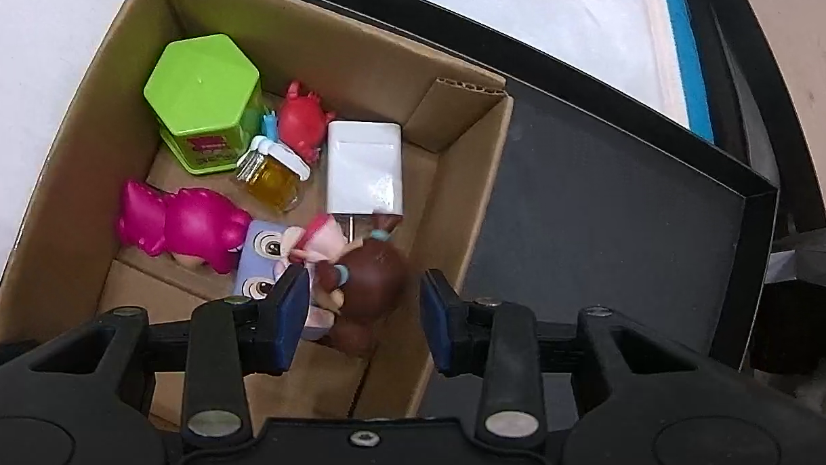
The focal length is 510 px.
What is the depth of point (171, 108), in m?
0.207
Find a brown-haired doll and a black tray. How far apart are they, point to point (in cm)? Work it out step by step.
Brown-haired doll: pixel (367, 280), depth ≈ 20.3 cm
Black tray: pixel (612, 207), depth ≈ 28.2 cm
Gap across the image ≈ 15.1 cm
Depth gap = 28.2 − 20.3 = 7.9 cm
Distance = √(gap across the image² + depth gap²) = √(15.1² + 7.9²) = 17.0 cm
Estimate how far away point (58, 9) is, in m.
0.280
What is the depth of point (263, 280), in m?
0.209
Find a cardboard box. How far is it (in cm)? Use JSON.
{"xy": [70, 271], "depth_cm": 19.5}
